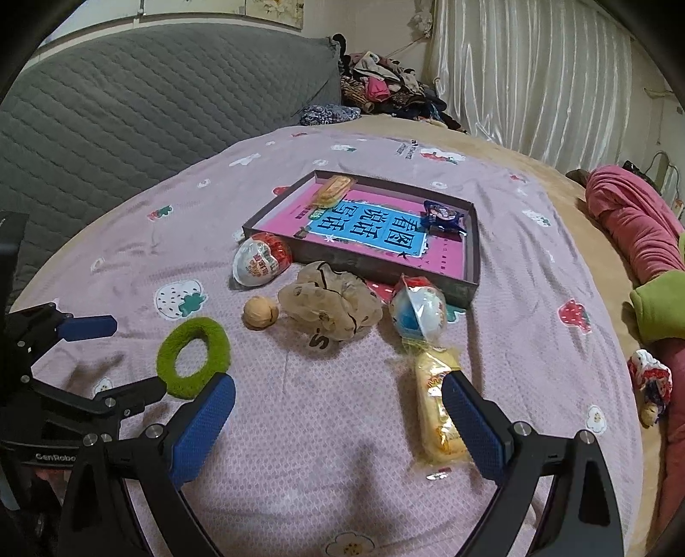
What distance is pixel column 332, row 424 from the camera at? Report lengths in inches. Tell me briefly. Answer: Estimated at 6.9 in.
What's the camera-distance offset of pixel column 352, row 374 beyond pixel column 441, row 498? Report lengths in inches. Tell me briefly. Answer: 2.9 in.
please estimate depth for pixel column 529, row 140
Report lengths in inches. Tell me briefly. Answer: About 64.8 in from the camera.
